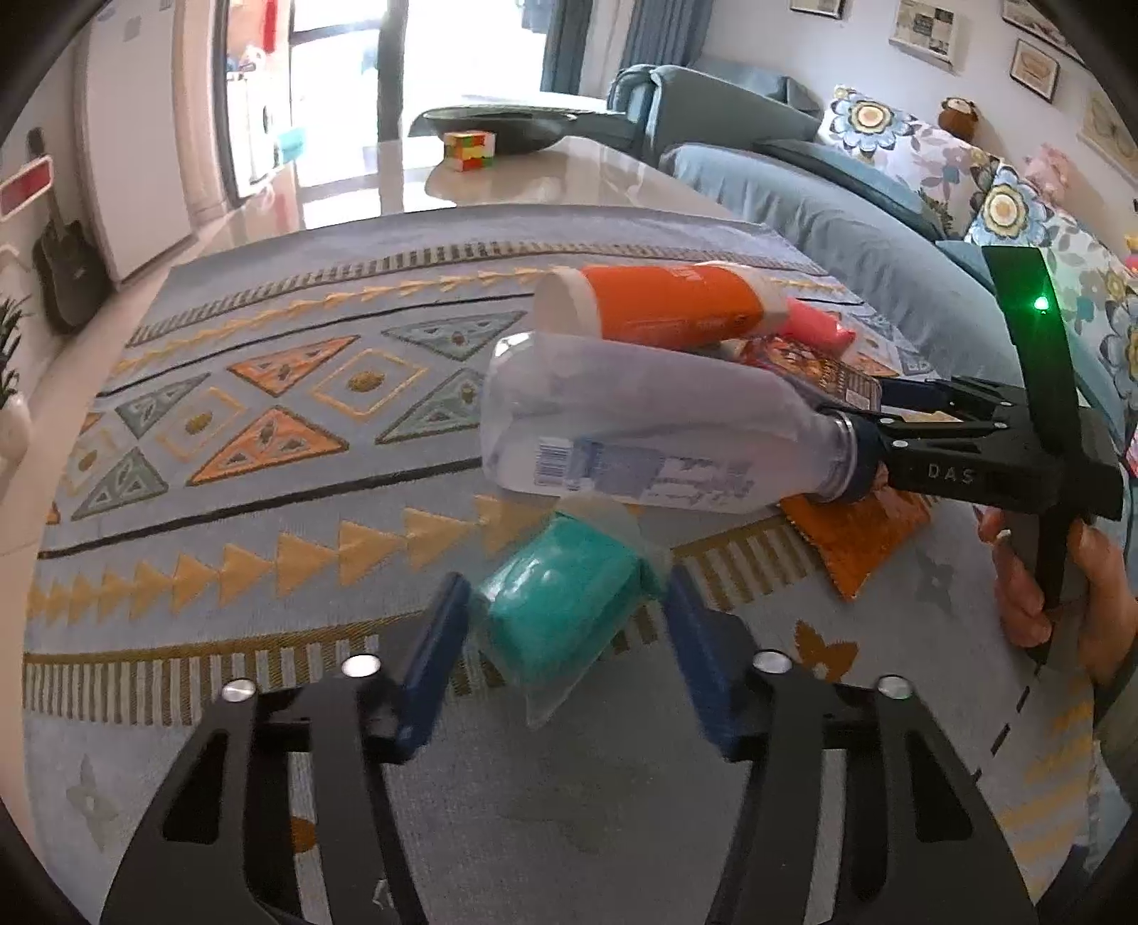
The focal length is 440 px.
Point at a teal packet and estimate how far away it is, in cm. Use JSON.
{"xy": [562, 595], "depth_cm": 11.4}
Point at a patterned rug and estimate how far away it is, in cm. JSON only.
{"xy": [274, 483], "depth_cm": 15.3}
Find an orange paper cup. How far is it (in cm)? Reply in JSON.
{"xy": [705, 303], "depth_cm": 19.1}
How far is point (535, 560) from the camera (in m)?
0.122
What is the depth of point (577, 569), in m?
0.120
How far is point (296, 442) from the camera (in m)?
0.167
